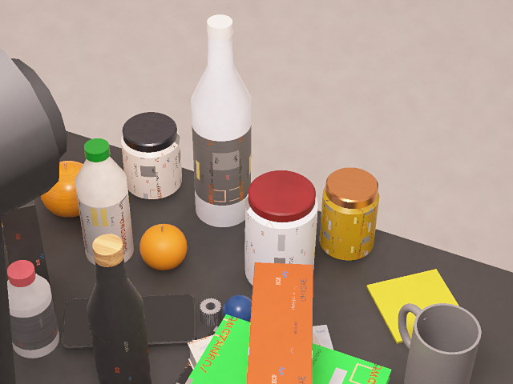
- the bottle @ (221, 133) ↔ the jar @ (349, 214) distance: 0.19 meters
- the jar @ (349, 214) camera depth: 1.25 meters
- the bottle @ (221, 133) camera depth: 1.24 meters
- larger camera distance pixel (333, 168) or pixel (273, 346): pixel (333, 168)
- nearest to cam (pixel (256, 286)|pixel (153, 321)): pixel (256, 286)
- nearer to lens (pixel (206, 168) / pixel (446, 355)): pixel (446, 355)
